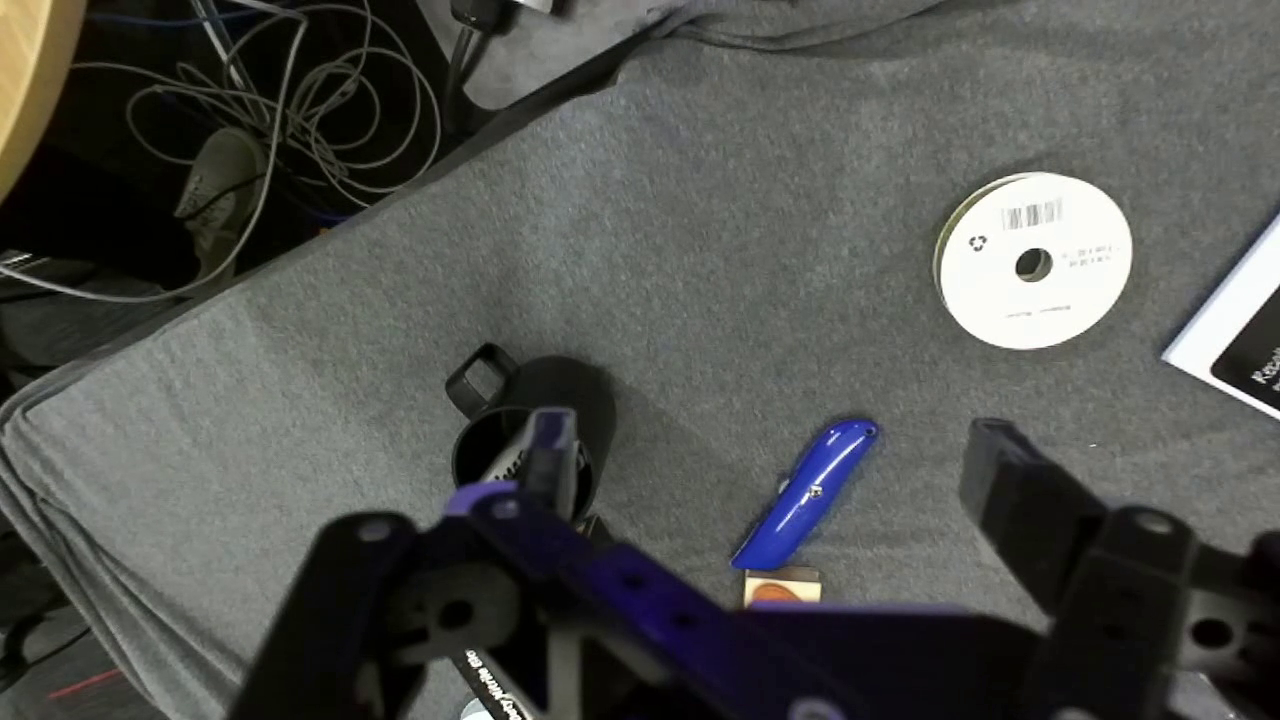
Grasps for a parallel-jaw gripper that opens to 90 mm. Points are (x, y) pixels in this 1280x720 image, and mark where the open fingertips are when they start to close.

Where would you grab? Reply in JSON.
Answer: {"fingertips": [[766, 482], [833, 518]]}

